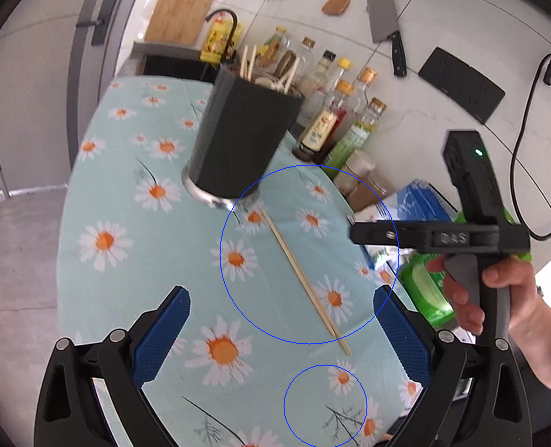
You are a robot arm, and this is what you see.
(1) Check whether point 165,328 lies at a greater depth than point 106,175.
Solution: Nope
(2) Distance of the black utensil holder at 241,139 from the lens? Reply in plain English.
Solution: It's 23 centimetres away.
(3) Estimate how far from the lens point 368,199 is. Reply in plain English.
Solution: Estimated at 40 centimetres.
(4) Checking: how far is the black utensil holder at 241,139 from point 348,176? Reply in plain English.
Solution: Somewhere around 27 centimetres.
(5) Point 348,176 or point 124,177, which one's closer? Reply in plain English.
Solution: Point 124,177 is nearer.
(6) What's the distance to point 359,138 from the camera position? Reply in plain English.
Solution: It's about 42 centimetres away.
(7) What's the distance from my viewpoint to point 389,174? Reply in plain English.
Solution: I'd say 43 centimetres.
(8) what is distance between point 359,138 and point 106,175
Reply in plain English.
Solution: 45 centimetres or so.
